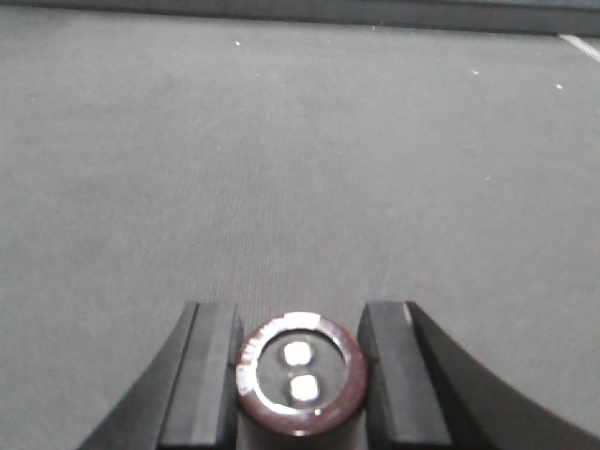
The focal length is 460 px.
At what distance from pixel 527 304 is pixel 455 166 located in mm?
160

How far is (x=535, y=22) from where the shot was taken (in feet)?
2.48

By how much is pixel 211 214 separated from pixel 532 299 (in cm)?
22.4

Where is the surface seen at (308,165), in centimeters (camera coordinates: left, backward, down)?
(-0.8, -40.8, -4.0)

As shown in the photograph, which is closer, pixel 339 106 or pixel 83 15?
pixel 339 106

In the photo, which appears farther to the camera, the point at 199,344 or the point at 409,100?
the point at 409,100

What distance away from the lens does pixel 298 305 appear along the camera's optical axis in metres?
0.28

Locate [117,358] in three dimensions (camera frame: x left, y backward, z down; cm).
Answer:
(9.6, -24.9, 7.8)

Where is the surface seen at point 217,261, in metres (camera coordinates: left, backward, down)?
(0.055, -0.308, 0.033)

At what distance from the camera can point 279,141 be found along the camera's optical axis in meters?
0.44

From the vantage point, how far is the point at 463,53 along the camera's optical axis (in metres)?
0.66

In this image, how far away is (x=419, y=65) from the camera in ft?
2.03

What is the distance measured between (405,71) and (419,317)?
21.28 inches

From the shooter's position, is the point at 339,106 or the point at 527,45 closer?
the point at 339,106

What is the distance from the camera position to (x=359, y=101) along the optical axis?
518 millimetres

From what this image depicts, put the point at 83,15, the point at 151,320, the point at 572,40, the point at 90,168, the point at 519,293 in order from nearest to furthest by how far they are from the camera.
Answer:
1. the point at 151,320
2. the point at 519,293
3. the point at 90,168
4. the point at 83,15
5. the point at 572,40

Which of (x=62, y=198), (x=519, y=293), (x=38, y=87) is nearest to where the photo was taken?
(x=519, y=293)

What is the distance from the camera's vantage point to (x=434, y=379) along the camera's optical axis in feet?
0.29

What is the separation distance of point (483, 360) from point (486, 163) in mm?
221

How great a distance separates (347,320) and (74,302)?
0.16 meters

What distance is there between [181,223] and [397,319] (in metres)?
0.25

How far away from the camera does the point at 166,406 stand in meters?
0.08

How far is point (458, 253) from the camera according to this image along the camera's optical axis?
328mm
